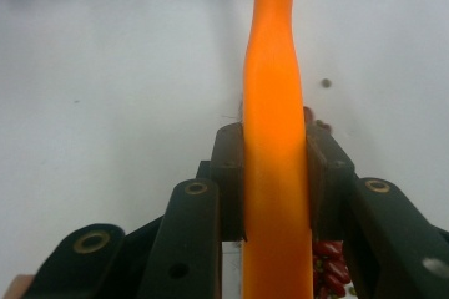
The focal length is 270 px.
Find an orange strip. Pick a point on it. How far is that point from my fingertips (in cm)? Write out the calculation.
Where the fingertips would meet: at (271, 170), depth ≈ 11.2 cm
Orange strip: at (277, 247), depth ≈ 8.5 cm
Ahead = object depth − fingertip depth = 8.5 − 11.2 = -2.7 cm
Right of the fingertips ≈ 0.0 cm
Down from the fingertips ≈ 2.2 cm
Total distance = √(ahead² + right² + down²) = √((-2.7)² + 0.0² + 2.2²) = 3.5 cm
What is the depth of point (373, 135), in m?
0.157
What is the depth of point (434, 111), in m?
0.158
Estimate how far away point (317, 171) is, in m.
0.082
